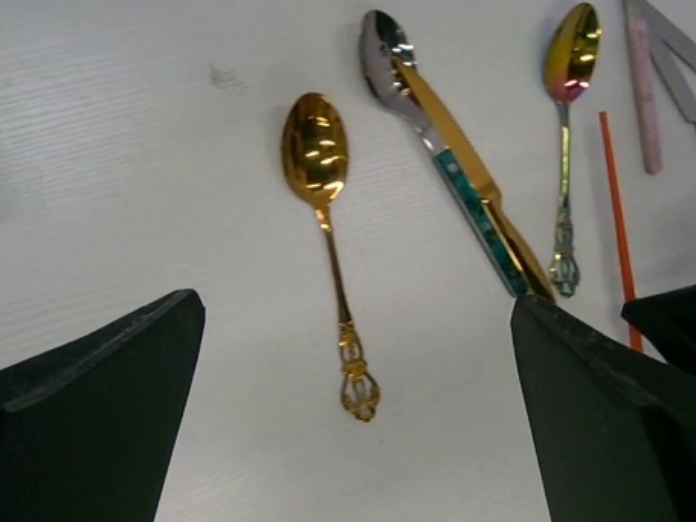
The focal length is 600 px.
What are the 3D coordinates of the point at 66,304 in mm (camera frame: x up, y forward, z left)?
(-23, 333, 153)

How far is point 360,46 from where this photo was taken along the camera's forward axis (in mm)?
353

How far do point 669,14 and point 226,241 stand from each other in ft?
1.239

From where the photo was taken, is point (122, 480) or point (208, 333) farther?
point (208, 333)

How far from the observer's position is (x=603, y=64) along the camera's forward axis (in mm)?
425

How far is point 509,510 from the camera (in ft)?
1.364

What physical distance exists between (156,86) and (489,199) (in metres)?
0.219

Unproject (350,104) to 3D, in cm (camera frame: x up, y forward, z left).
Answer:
(9.9, 37.3, -0.2)

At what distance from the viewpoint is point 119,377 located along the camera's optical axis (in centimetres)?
10.8

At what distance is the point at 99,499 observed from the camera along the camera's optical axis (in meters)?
0.102

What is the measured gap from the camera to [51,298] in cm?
33.1

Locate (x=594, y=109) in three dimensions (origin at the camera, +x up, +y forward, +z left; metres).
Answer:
(0.112, 0.425, -0.181)

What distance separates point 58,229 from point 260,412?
0.506 feet

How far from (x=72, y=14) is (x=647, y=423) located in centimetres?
35.2

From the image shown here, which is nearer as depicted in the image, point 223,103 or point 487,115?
point 223,103

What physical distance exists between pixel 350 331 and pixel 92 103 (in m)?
0.200

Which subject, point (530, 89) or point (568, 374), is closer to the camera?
point (568, 374)

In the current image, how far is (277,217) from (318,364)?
0.094 m

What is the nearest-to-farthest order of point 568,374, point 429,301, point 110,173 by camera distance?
1. point 568,374
2. point 110,173
3. point 429,301

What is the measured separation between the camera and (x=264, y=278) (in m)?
0.363

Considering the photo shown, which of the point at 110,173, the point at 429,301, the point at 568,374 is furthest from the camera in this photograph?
the point at 429,301

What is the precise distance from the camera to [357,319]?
0.380 meters

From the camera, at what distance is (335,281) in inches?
14.70
